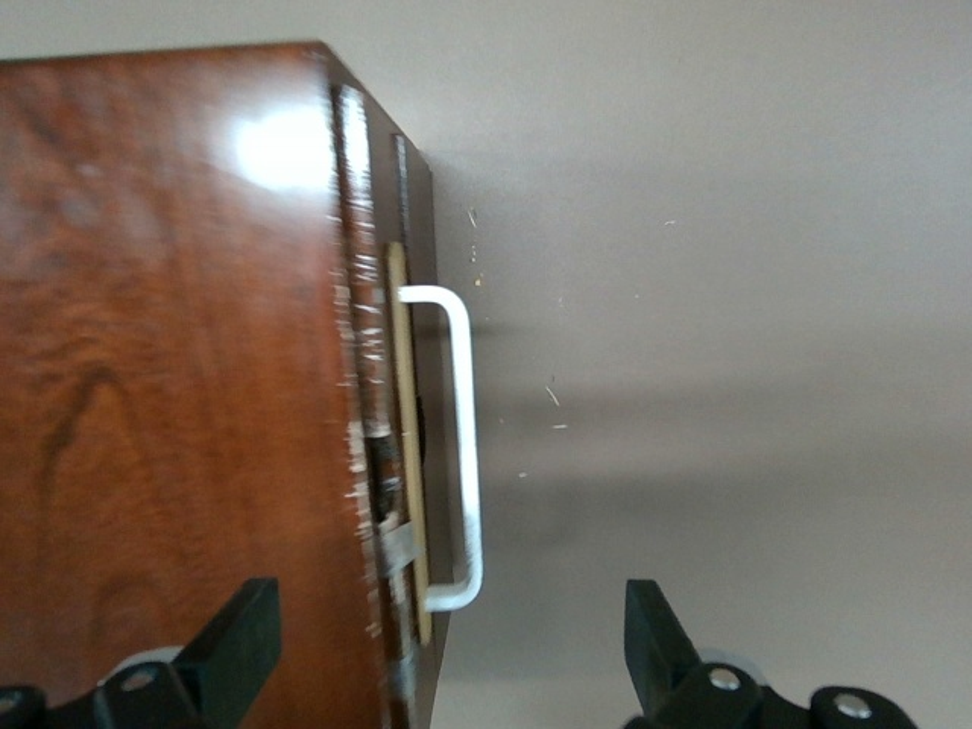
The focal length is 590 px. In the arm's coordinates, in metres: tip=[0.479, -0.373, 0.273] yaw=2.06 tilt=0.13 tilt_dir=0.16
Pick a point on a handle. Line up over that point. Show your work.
Handle: at (465, 447)
Where the gripper would land: (491, 377)
Offset right in the picture ≈ -0.007 m
Offset up in the picture ≈ -0.002 m
Picture right, in the arm's axes = (cos(yaw), sin(yaw)) = (cos(2.06), sin(2.06)) = (-0.470, 0.883)
Picture up, in the arm's axes = (-sin(yaw), cos(yaw)) = (-0.883, -0.470)
Move = offset right * picture right + offset up * picture up = -0.007 * (-0.470, 0.883) + (-0.002) * (-0.883, -0.470) = (0.005, -0.005) m
Target = tip + move = (0.479, -0.373) + (0.005, -0.005) = (0.484, -0.378) m
Distance to move = sqrt(0.005^2 + (-0.005)^2) = 0.007 m
Lined up to begin with (within 0.02 m)? 0.007 < 0.02, so yes
